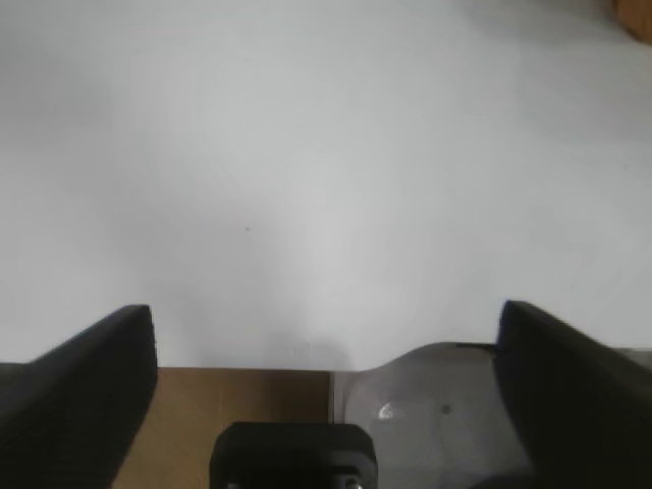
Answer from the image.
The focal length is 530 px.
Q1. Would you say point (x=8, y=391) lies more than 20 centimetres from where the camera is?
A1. Nope

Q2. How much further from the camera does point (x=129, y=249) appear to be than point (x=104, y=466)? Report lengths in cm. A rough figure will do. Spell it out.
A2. Twenty-one centimetres

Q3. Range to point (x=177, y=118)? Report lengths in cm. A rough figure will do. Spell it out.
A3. Thirty centimetres

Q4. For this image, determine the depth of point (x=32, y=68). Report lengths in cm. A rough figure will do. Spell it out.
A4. Twenty-nine centimetres

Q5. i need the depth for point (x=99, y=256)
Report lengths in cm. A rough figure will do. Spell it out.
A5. Thirty-one centimetres

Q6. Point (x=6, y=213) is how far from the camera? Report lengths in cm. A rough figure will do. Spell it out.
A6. Thirty centimetres

